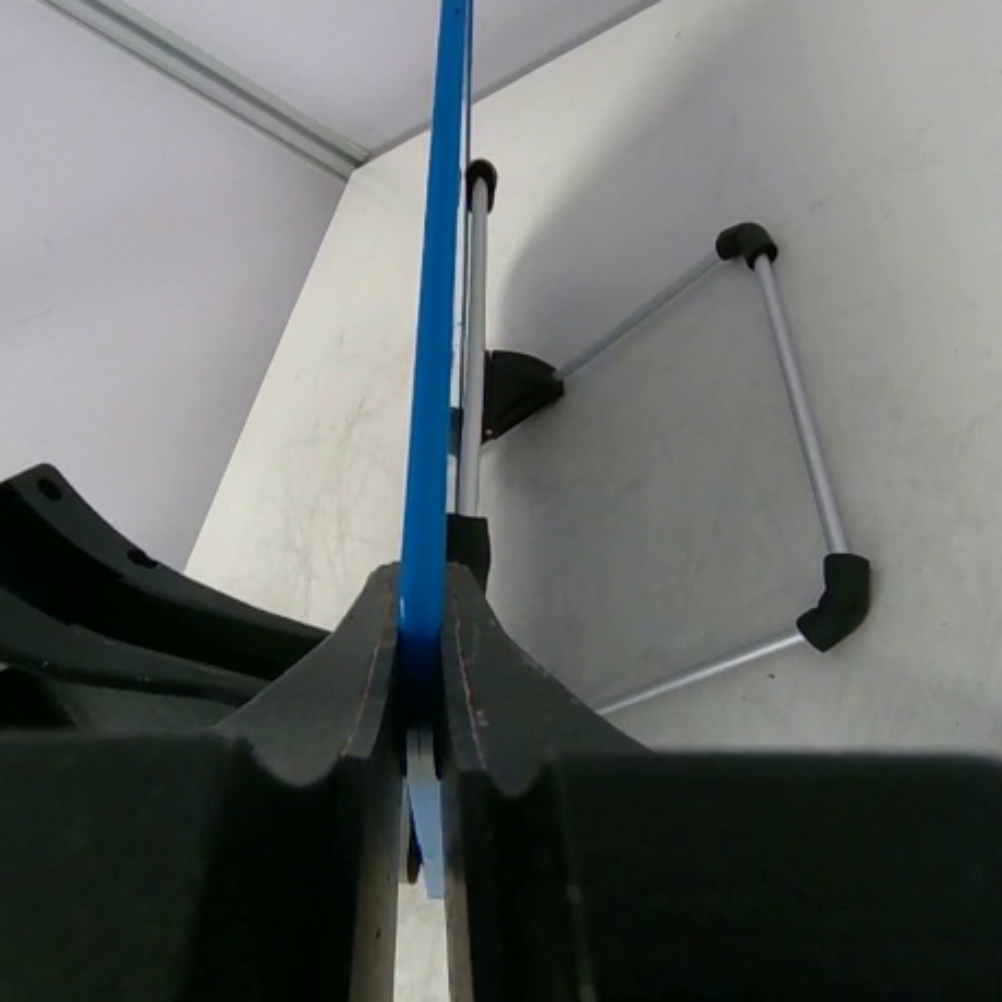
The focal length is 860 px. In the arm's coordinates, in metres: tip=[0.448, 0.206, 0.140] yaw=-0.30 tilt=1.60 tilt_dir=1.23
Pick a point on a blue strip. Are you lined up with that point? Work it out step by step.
Blue strip: pixel (447, 154)
Going straight down, the gripper lands at: (856, 766)
Offset right in the image ≈ 0.043 m, after correcting for the viewing angle (in raw pixels, the point is left of the landing spot)
Offset up in the image ≈ 0.061 m
Image right, in the arm's axes = (cos(yaw), sin(yaw)) = (cos(-0.30), sin(-0.30)) = (0.955, -0.296)
Image up, in the arm's axes = (-sin(yaw), cos(yaw)) = (0.296, 0.955)
Move = offset right × image right + offset up × image up = 0.043 × (0.955, -0.296) + 0.061 × (0.296, 0.955) = (0.059, 0.046) m
Target = tip + move = (0.448, 0.206) + (0.059, 0.046) = (0.507, 0.252) m
Distance to move = √(0.059² + 0.046²) = 0.075 m
Lined up (within 0.02 m)? 0.075 ≥ 0.02, so no
